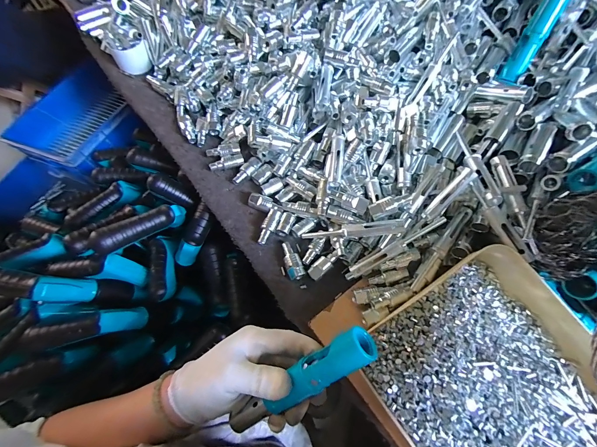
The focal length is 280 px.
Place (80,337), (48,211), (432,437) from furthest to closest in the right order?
(48,211)
(80,337)
(432,437)

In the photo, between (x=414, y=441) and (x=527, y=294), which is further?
(x=527, y=294)

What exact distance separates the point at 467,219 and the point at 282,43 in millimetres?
366

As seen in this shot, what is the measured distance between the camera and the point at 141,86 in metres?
0.508

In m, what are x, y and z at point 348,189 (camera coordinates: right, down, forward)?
(0.068, -0.046, 0.382)

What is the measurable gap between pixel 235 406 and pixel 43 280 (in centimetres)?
29.8

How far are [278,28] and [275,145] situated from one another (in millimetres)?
191

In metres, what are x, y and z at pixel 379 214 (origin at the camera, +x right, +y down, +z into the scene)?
(0.100, -0.011, 0.349)

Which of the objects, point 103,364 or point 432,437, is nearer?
point 432,437

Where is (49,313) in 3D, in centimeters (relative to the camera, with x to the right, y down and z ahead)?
(-35.2, 12.8, 40.0)

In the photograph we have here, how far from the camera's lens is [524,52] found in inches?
16.19

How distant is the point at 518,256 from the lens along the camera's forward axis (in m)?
0.318

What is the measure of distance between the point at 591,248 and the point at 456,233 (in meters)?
0.128

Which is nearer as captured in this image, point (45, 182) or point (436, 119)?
point (436, 119)

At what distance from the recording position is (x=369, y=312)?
0.345 meters

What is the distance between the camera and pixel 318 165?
433 millimetres

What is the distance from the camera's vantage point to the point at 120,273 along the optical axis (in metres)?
0.438

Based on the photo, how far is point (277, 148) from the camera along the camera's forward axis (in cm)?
40.9

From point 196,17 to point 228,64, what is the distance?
12.2 cm

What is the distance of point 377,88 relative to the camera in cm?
40.5

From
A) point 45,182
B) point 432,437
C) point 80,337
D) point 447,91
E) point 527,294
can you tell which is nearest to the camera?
point 432,437

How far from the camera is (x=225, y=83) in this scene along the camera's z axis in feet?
1.473

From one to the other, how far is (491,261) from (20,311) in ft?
2.101
